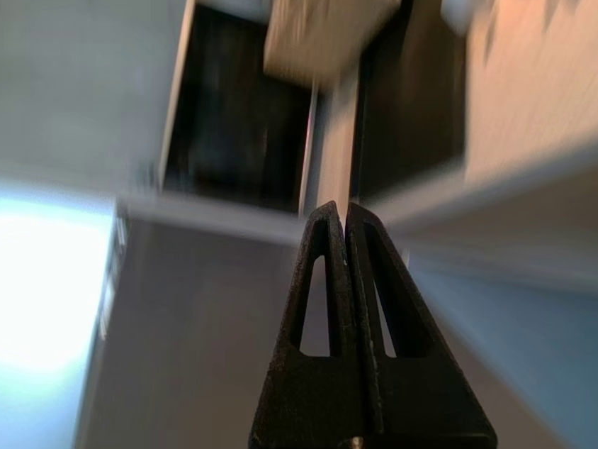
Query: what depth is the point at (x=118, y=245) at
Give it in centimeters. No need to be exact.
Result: About 56 cm
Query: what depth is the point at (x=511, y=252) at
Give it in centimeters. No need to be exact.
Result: About 82 cm
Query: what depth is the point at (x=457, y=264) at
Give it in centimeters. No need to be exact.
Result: About 74 cm
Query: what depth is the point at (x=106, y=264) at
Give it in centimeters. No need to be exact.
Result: About 55 cm
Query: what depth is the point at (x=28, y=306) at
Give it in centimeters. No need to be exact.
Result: About 51 cm
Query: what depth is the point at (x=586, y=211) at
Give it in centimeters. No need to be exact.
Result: About 94 cm
